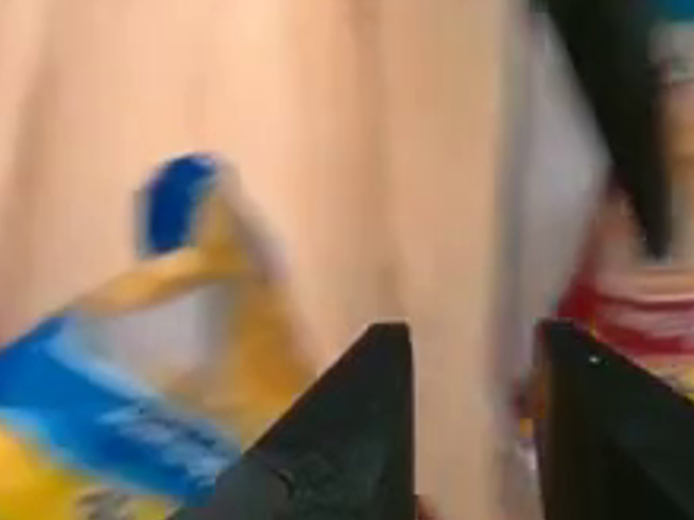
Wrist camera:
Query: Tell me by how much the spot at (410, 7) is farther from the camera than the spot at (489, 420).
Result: 105 millimeters
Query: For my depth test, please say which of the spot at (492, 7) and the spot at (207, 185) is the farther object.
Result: the spot at (492, 7)
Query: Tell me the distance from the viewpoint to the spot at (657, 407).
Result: 83 millimeters
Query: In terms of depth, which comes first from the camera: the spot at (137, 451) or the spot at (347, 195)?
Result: the spot at (137, 451)
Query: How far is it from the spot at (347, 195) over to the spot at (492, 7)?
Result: 116 millimeters
